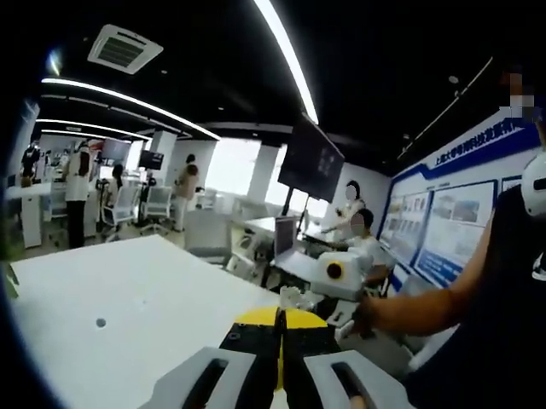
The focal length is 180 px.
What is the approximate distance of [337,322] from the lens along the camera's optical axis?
0.748 ft

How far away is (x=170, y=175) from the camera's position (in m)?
5.59

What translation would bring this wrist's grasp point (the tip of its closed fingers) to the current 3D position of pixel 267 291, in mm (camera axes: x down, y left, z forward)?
(285, 71, 710)

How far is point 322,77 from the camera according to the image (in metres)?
1.83

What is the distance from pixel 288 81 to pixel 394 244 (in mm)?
3222

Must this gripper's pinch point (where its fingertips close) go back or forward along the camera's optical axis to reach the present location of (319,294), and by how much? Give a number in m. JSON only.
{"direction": "forward", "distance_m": 0.125}

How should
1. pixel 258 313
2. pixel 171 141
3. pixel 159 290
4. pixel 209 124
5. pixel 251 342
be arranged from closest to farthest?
pixel 251 342, pixel 258 313, pixel 159 290, pixel 209 124, pixel 171 141

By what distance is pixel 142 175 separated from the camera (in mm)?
2622

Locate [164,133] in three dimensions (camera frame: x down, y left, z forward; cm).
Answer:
(-298.9, 394.1, 451.6)

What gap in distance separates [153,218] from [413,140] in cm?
503.4

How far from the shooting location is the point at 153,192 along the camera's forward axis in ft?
7.96

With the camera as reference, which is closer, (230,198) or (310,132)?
(310,132)

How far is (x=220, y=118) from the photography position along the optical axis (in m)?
3.95

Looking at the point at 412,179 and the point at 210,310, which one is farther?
the point at 412,179

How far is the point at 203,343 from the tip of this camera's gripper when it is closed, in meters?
0.48

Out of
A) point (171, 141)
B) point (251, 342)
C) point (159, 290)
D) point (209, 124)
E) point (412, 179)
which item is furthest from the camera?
point (171, 141)

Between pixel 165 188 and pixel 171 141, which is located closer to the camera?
pixel 165 188

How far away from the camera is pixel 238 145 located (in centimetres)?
508.6

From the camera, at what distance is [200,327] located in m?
0.47

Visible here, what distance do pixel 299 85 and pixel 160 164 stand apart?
117.03 inches

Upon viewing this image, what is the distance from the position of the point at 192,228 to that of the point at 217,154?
466.8 cm

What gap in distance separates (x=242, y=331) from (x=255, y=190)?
16.702 ft

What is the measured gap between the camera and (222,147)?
5200mm

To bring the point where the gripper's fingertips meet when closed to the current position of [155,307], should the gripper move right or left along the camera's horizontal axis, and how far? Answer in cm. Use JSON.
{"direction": "left", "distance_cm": 44.5}

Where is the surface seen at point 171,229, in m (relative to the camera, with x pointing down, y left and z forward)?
(0.137, 2.239, 3.171)

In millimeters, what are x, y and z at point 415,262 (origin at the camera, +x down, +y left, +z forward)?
(489, -1666, 1770)

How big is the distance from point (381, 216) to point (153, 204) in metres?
4.94
